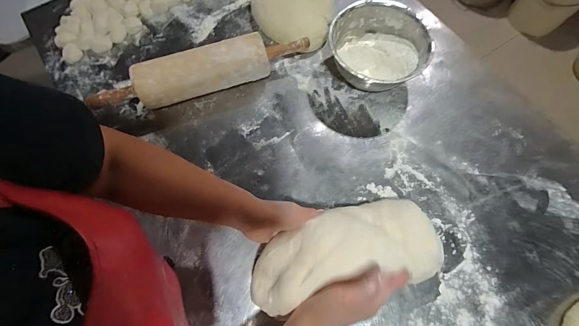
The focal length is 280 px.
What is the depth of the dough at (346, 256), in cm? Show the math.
Endpoints: (251, 285), (440, 239)
Physical size ≈ 25.6 cm
Size in pixels = √((440 − 251)² + (285 − 239)²) = 195 px
Distance from the camera = focal length × physical size / size in pixels = 280 × 25.6 / 195 = 36.8 cm
